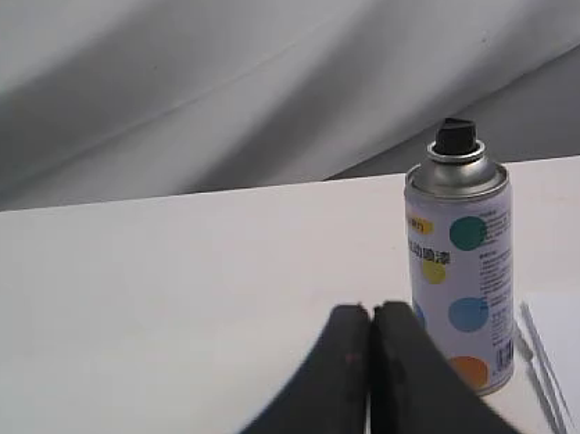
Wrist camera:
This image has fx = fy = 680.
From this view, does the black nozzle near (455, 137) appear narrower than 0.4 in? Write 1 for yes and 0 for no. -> 0
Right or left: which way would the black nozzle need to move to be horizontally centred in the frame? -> left
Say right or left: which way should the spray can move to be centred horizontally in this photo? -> left
